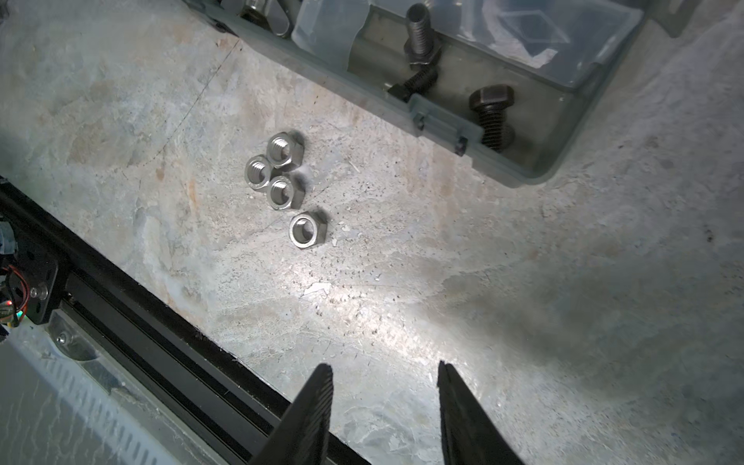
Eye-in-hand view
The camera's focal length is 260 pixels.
**Question:** If the silver nut at x=308, y=228 were shoved sideways into the black screw at x=492, y=99, which side of the silver nut at x=308, y=228 would take the hit, left or right, as the camera sees it?
1. left 2. right
**Answer:** 2. right

**Question:** After a horizontal mirror of the image, is the black screw at x=492, y=99 found to the left or right of the silver nut at x=308, y=228?
1. left 2. right
**Answer:** 1. left

**Question:** Cropping slivers off the image's upper edge, which object is lost sooner, the black screw at x=492, y=99 or the silver nut at x=308, y=228?
1. the silver nut 2. the black screw
**Answer:** 2. the black screw

